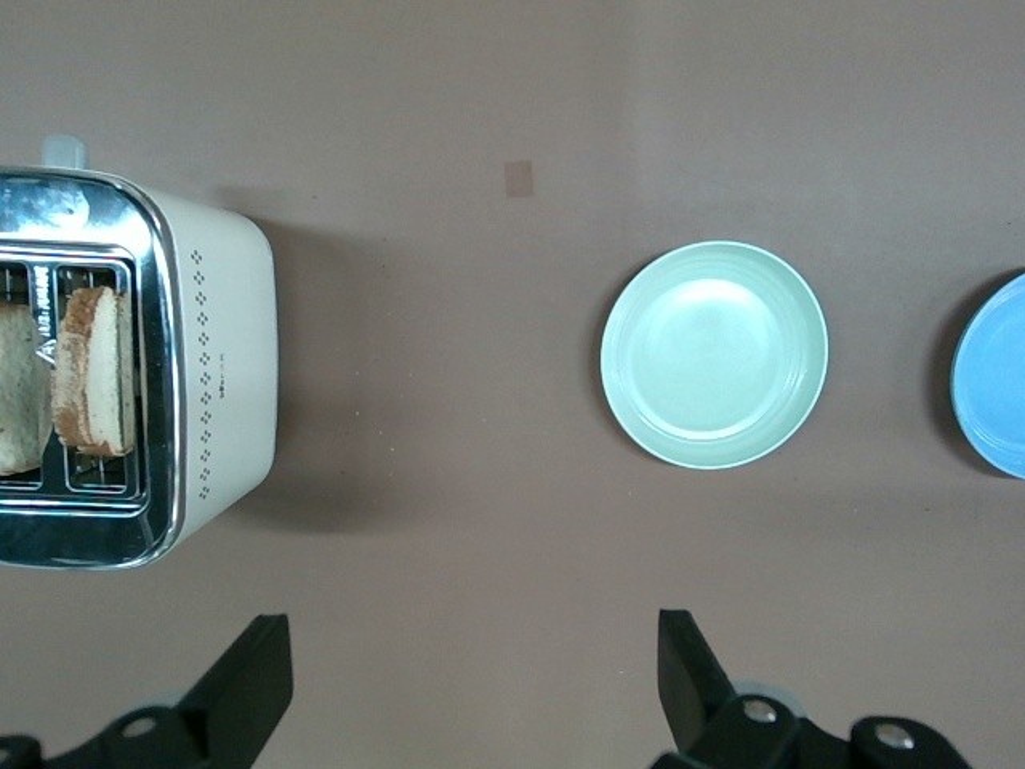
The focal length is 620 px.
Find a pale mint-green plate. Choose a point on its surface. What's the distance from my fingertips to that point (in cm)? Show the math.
Where the fingertips would meet: pixel (478, 626), depth: about 16.4 cm
Pale mint-green plate: pixel (713, 343), depth: about 55.3 cm
Ahead = object depth - fingertip depth = 55.3 - 16.4 = 38.9 cm
Right of the fingertips: about 18.5 cm
Down from the fingertips: about -10.5 cm
Total distance = sqrt(ahead^2 + right^2 + down^2) = sqrt(38.9^2 + 18.5^2 + (-10.5)^2) = 44.3 cm
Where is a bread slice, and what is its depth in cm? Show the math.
Pixel: (93, 377)
Edge pixels: (90, 289), (95, 454)
Span in the image = sqrt((95 - 90)^2 + (454 - 289)^2) = 165 px
Physical span: about 9.4 cm
Depth = focal length * physical span / span in the image = 620 * 9.4 / 165 = 35.3 cm
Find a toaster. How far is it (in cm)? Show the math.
Pixel: (189, 265)
Edge pixels: (138, 186), (138, 564)
Span in the image = 564 - 186 = 378 px
Physical span: about 23.6 cm
Depth = focal length * physical span / span in the image = 620 * 23.6 / 378 = 38.7 cm
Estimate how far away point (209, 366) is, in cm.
41.5
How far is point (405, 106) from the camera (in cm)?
52.4
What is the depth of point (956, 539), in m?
0.590
